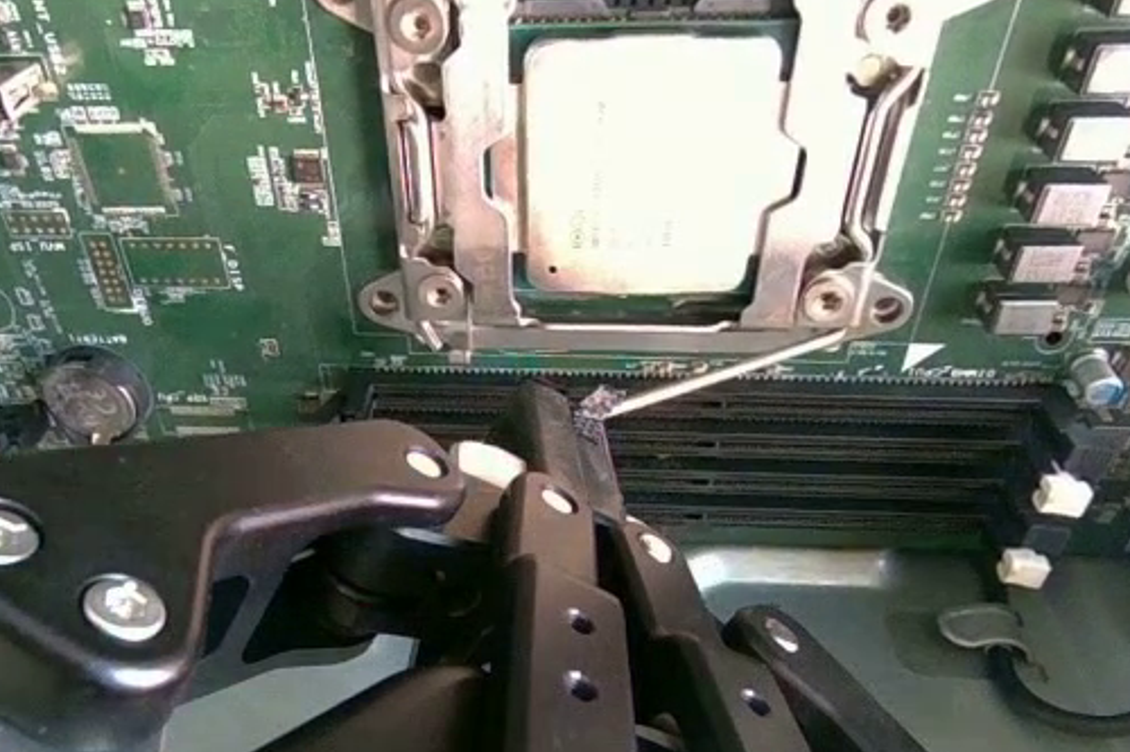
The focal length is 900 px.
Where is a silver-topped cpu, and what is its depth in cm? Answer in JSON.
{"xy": [661, 156], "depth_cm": 14.2}
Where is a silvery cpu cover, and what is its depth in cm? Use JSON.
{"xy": [475, 170], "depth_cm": 14.8}
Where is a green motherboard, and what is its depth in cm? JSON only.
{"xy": [163, 231], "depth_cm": 16.9}
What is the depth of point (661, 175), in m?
0.144
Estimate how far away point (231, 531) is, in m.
0.086
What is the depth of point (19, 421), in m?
0.198
